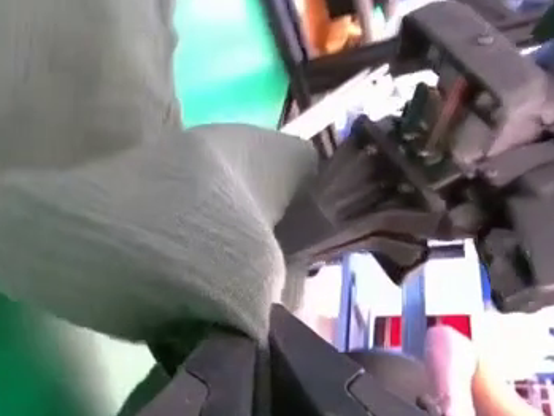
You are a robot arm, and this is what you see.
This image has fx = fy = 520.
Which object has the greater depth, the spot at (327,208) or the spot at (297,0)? the spot at (297,0)
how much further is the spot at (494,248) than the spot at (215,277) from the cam 12.0 cm
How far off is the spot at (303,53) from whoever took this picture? 60.2 cm
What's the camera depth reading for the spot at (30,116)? 16.8 cm
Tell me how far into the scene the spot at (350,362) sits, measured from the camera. 7.8 cm
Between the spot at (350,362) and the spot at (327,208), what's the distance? 13.5 cm
